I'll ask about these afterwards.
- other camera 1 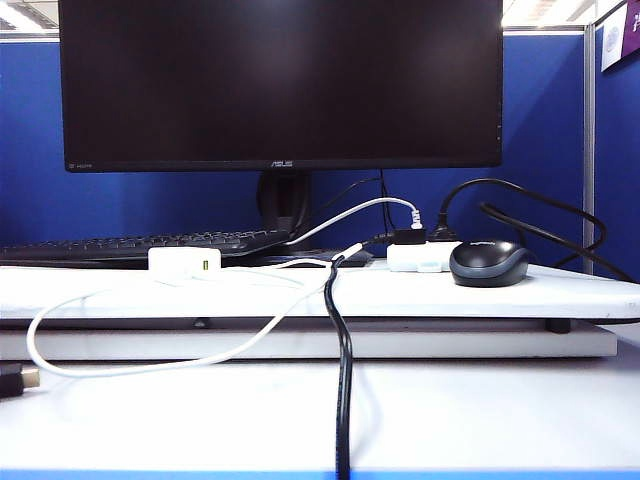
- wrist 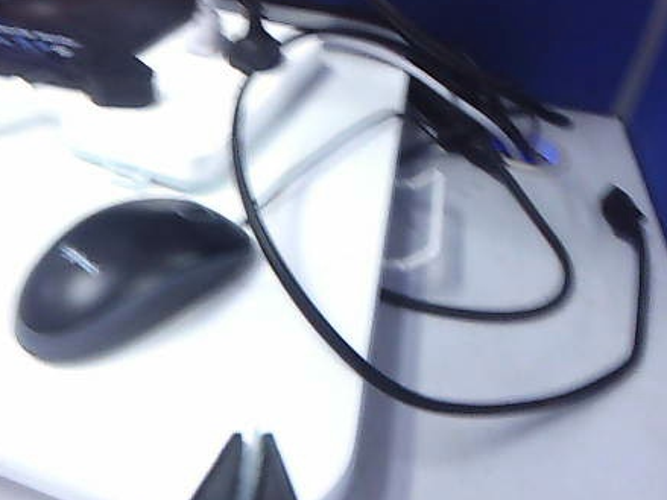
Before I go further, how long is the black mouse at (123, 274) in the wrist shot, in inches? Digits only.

3.9

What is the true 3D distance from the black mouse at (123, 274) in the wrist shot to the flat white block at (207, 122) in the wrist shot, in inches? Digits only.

5.1

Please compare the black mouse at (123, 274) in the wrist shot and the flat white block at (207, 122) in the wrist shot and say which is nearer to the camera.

black mouse

